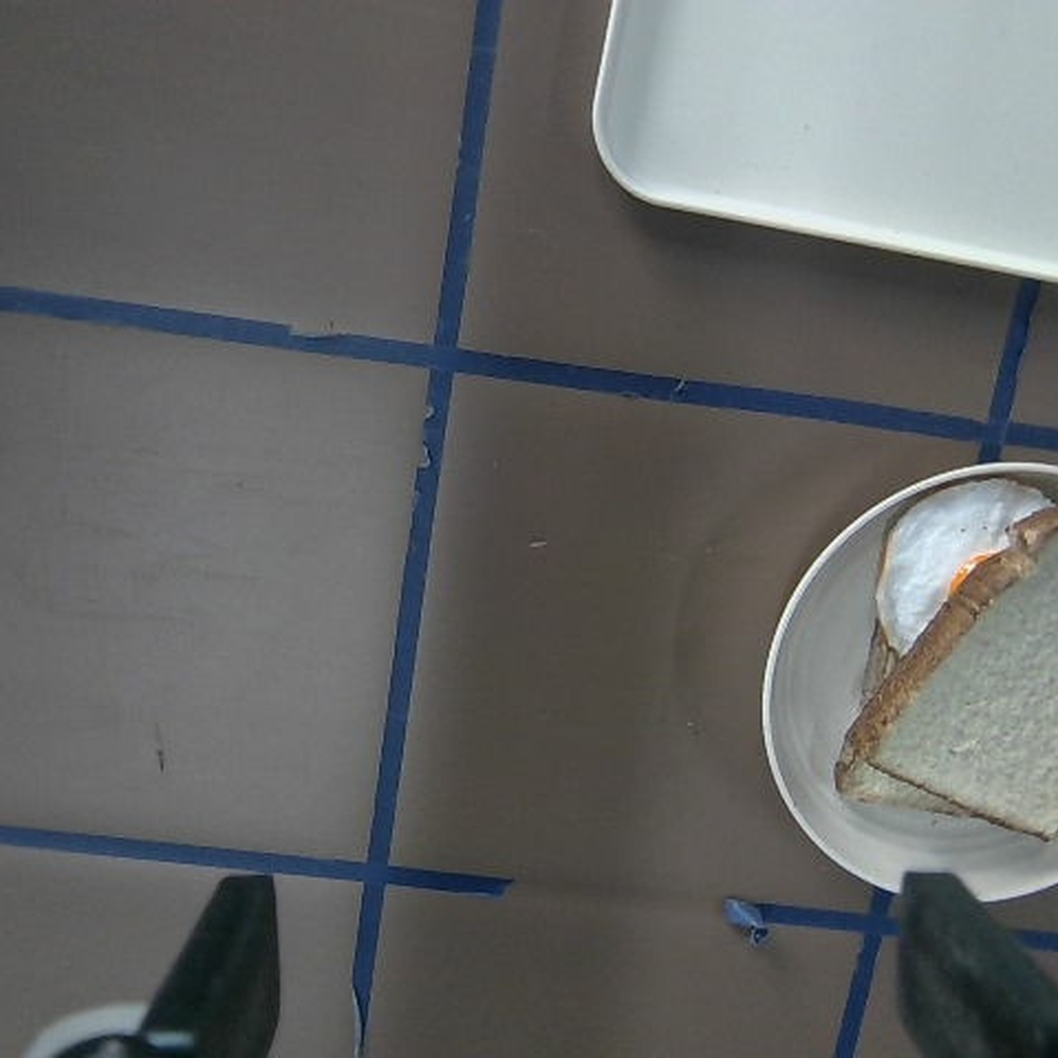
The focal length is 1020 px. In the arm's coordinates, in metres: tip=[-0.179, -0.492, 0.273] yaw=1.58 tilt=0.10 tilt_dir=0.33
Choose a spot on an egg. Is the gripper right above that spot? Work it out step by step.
Egg: at (951, 530)
Going straight down, the gripper lands at: (506, 530)
Error right in the picture: about 0.185 m
Error up in the picture: about 0.001 m
Picture right, in the arm's axes = (cos(yaw), sin(yaw)) = (cos(1.58), sin(1.58)) = (-0.009, 1.000)
Picture up, in the arm's axes = (-sin(yaw), cos(yaw)) = (-1.000, -0.009)
Move = error right * picture right + error up * picture up = 0.185 * (-0.009, 1.000) + 0.001 * (-1.000, -0.009) = (-0.003, 0.185) m
Goal = tip + move = (-0.179, -0.492) + (-0.003, 0.185) = (-0.182, -0.307) m
Length of the move = sqrt((-0.003)^2 + 0.185^2) = 0.185 m
Lined up (within 0.02 m)? 0.185 >= 0.02, so no
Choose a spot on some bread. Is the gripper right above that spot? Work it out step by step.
Bread: at (995, 715)
Going straight down, the gripper lands at: (506, 530)
Error right in the picture: about 0.204 m
Error up in the picture: about -0.077 m
Picture right, in the arm's axes = (cos(yaw), sin(yaw)) = (cos(1.58), sin(1.58)) = (-0.009, 1.000)
Picture up, in the arm's axes = (-sin(yaw), cos(yaw)) = (-1.000, -0.009)
Move = error right * picture right + error up * picture up = 0.204 * (-0.009, 1.000) + (-0.077) * (-1.000, -0.009) = (0.075, 0.205) m
Goal = tip + move = (-0.179, -0.492) + (0.075, 0.205) = (-0.104, -0.287) m
Length of the move = sqrt(0.075^2 + 0.205^2) = 0.218 m
Lined up (within 0.02 m)? 0.218 >= 0.02, so no
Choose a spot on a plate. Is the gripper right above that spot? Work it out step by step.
Plate: at (882, 843)
Going straight down, the gripper lands at: (506, 530)
Error right in the picture: about 0.172 m
Error up in the picture: about -0.149 m
Picture right, in the arm's axes = (cos(yaw), sin(yaw)) = (cos(1.58), sin(1.58)) = (-0.009, 1.000)
Picture up, in the arm's axes = (-sin(yaw), cos(yaw)) = (-1.000, -0.009)
Move = error right * picture right + error up * picture up = 0.172 * (-0.009, 1.000) + (-0.149) * (-1.000, -0.009) = (0.147, 0.173) m
Goal = tip + move = (-0.179, -0.492) + (0.147, 0.173) = (-0.032, -0.319) m
Length of the move = sqrt(0.147^2 + 0.173^2) = 0.227 m
Lined up (within 0.02 m)? 0.227 >= 0.02, so no
